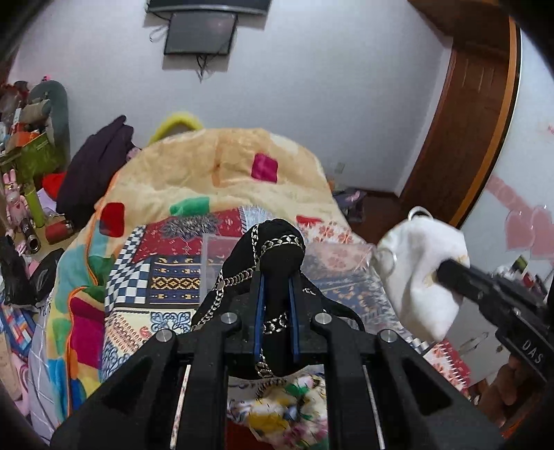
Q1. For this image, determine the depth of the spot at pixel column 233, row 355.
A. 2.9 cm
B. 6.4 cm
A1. B

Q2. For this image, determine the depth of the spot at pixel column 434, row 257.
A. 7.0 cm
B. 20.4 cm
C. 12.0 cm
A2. C

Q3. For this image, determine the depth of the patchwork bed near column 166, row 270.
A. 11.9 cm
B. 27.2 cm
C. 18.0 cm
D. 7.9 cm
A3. B

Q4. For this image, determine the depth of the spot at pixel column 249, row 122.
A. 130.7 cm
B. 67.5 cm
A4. A

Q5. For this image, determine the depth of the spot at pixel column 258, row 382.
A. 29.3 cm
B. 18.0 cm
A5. B

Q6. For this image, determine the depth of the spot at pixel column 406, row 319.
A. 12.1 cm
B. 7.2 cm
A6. A

